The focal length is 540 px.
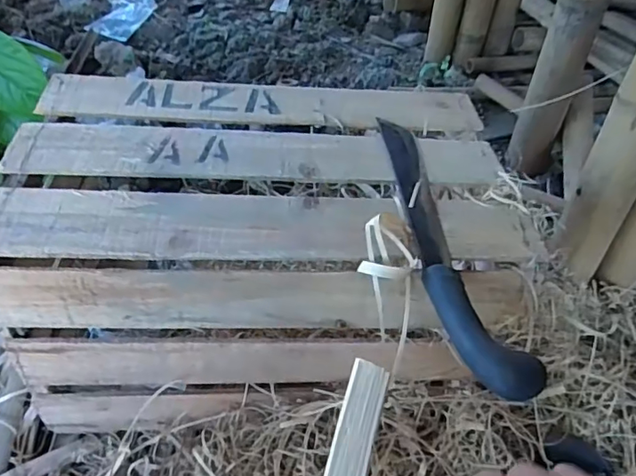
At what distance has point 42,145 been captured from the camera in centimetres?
61.7

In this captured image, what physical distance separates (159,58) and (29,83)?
2.117 feet

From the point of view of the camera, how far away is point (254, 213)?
1.866 ft

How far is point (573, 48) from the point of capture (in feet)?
3.605

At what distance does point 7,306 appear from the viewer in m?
0.544

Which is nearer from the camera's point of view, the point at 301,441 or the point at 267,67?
the point at 301,441

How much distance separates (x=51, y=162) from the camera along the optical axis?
59.8 centimetres

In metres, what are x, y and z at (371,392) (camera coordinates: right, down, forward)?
(0.023, 0.066, 0.231)

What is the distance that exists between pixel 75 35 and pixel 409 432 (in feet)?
4.651

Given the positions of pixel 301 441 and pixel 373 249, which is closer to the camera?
pixel 373 249

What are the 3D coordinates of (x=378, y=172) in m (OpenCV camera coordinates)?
(0.070, -0.077, 0.635)

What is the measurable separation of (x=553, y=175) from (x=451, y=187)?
0.782 meters

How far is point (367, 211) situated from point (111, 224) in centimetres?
26.7

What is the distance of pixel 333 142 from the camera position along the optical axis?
0.674 meters

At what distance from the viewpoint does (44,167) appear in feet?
1.947

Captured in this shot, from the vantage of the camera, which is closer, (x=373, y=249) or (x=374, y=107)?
(x=373, y=249)

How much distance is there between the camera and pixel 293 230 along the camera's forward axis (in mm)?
551

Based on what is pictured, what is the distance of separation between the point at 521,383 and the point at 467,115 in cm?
42.4

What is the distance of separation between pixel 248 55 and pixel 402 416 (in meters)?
1.195

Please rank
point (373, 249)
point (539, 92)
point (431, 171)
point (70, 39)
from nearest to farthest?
point (373, 249) → point (431, 171) → point (539, 92) → point (70, 39)

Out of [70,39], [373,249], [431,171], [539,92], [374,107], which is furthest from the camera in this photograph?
[70,39]

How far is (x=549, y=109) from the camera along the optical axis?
122.1cm

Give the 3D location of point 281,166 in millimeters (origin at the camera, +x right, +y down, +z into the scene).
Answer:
(-43, -84, 631)
